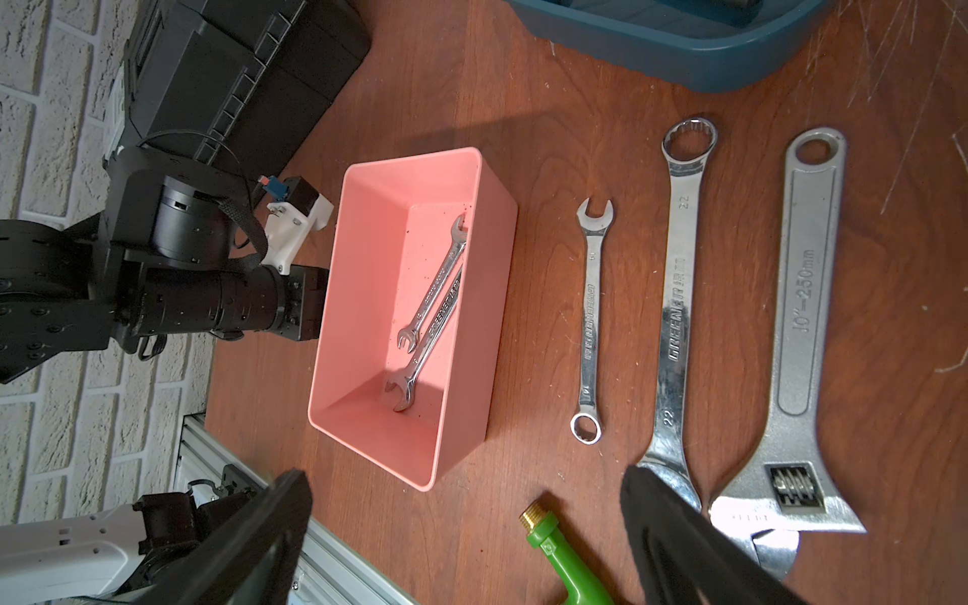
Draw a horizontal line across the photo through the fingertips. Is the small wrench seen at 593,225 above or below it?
above
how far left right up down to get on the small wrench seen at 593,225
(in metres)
right: 0.094 m, up: 0.016 m
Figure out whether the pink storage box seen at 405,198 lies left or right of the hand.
left
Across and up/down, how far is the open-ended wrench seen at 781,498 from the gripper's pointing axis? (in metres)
right: 0.174 m, down: 0.092 m
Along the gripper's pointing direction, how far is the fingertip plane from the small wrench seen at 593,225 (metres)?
around 0.204 m
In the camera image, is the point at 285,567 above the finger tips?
no
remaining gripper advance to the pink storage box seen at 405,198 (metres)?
around 0.311 m
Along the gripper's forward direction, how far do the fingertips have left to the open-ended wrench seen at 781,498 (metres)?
around 0.063 m
